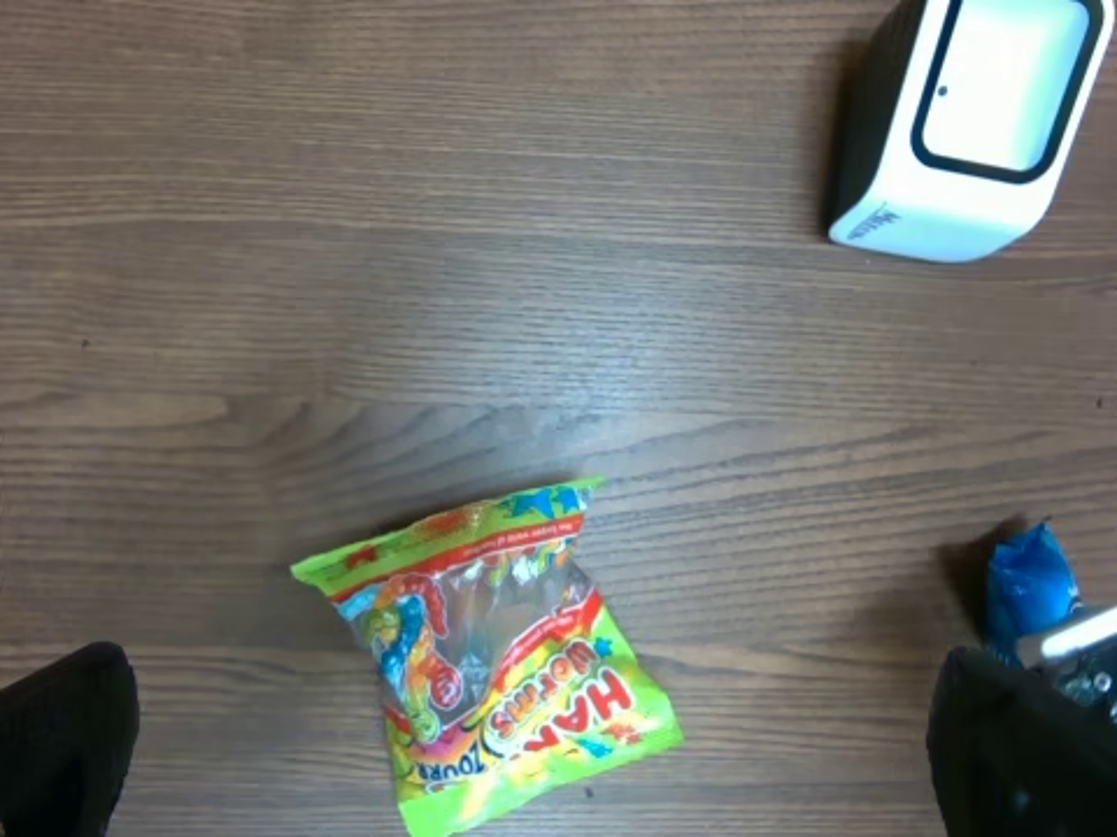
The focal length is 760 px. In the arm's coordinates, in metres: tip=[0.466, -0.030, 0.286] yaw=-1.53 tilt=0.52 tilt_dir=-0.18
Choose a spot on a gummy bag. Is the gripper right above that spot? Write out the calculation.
Gummy bag: at (522, 698)
Where the gripper would land: (450, 522)
Error right in the picture ≈ 0.036 m
Error up in the picture ≈ -0.084 m
Picture right, in the arm's axes = (cos(yaw), sin(yaw)) = (cos(-1.53), sin(-1.53)) = (0.041, -0.999)
Picture up, in the arm's axes = (-sin(yaw), cos(yaw)) = (0.999, 0.041)
Move = error right × picture right + error up × picture up = 0.036 × (0.041, -0.999) + (-0.084) × (0.999, 0.041) = (-0.082, -0.039) m
Target = tip + move = (0.466, -0.030) + (-0.082, -0.039) = (0.384, -0.069) m
Distance to move = √((-0.082)² + (-0.039)²) = 0.091 m
Lined up (within 0.02 m)? 0.091 ≥ 0.02, so no
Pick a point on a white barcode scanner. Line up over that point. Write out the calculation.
White barcode scanner: at (976, 73)
Where the gripper would land: (450, 522)
Error right in the picture ≈ 0.231 m
Error up in the picture ≈ 0.206 m
Picture right, in the arm's axes = (cos(yaw), sin(yaw)) = (cos(-1.53), sin(-1.53)) = (0.041, -0.999)
Picture up, in the arm's axes = (-sin(yaw), cos(yaw)) = (0.999, 0.041)
Move = error right × picture right + error up × picture up = 0.231 × (0.041, -0.999) + 0.206 × (0.999, 0.041) = (0.215, -0.222) m
Target = tip + move = (0.466, -0.030) + (0.215, -0.222) = (0.681, -0.252) m
Distance to move = √(0.215² + (-0.222)²) = 0.309 m
Already lined up (within 0.02 m)? 0.309 ≥ 0.02, so no
